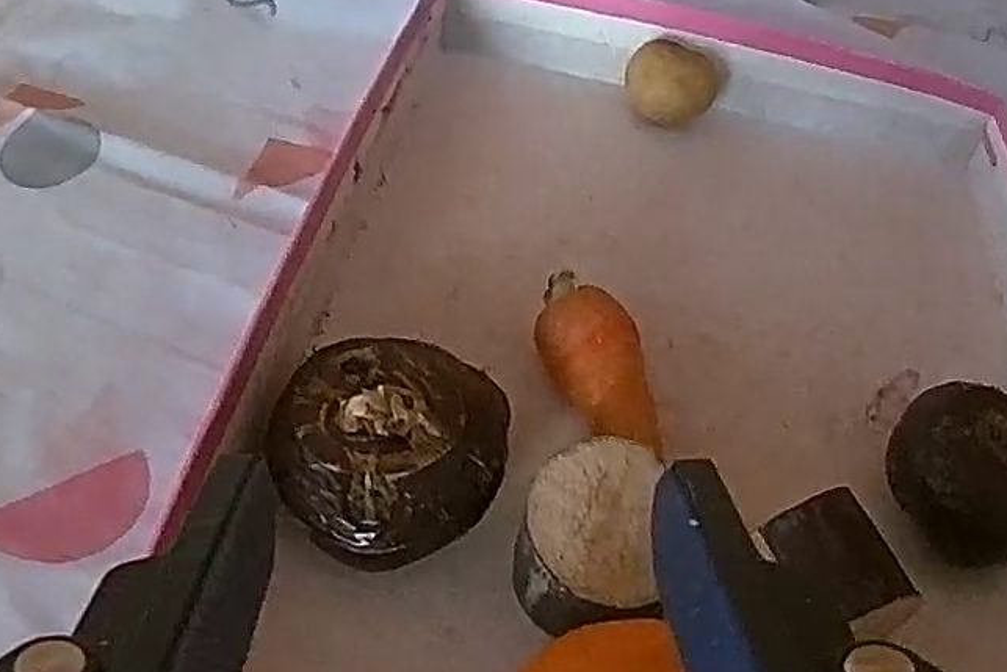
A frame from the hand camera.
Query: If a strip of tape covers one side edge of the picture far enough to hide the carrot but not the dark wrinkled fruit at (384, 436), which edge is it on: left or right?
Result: right
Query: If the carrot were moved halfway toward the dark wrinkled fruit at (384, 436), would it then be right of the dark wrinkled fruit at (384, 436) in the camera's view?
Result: yes
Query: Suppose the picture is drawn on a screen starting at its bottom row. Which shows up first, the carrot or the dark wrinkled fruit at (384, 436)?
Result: the dark wrinkled fruit
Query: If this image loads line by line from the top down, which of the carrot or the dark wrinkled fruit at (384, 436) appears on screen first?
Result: the carrot
